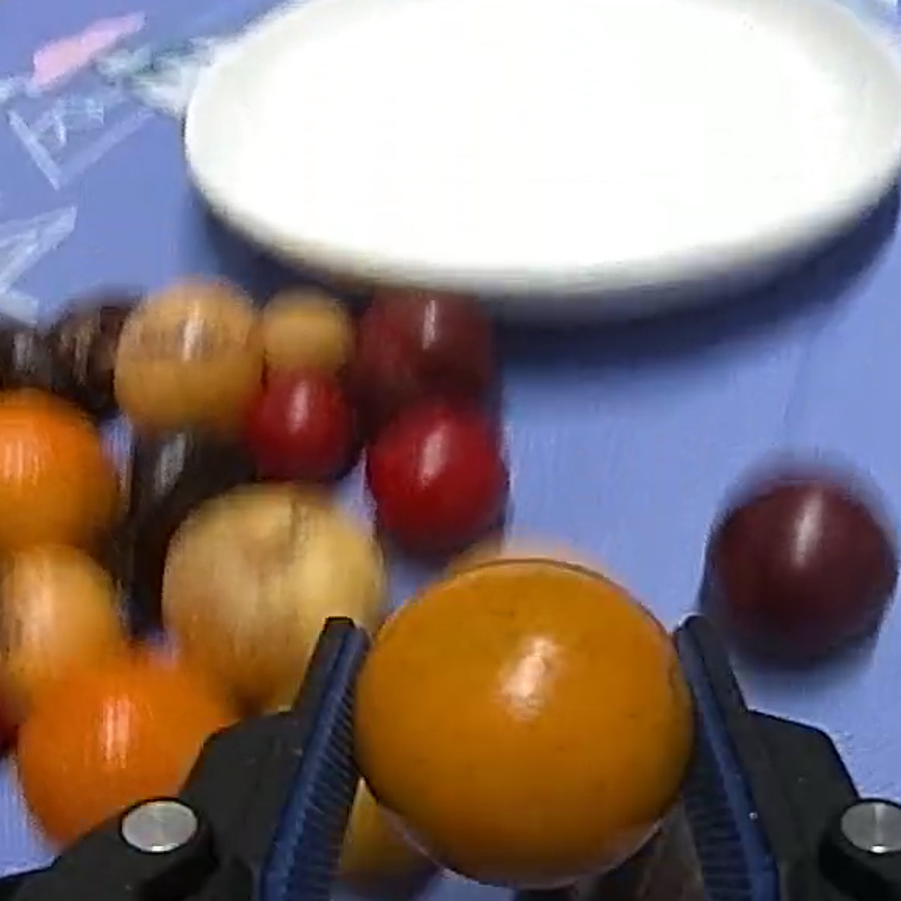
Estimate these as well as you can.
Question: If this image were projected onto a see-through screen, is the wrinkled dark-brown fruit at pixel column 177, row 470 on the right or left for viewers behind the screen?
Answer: right

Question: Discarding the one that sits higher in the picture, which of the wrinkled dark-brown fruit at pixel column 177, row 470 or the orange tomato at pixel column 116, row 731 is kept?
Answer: the orange tomato

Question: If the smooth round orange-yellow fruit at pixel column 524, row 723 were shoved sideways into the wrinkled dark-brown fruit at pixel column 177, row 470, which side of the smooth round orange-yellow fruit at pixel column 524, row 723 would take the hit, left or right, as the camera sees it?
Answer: left

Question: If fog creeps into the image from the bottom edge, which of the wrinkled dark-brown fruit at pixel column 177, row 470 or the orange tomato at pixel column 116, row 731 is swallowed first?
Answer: the orange tomato

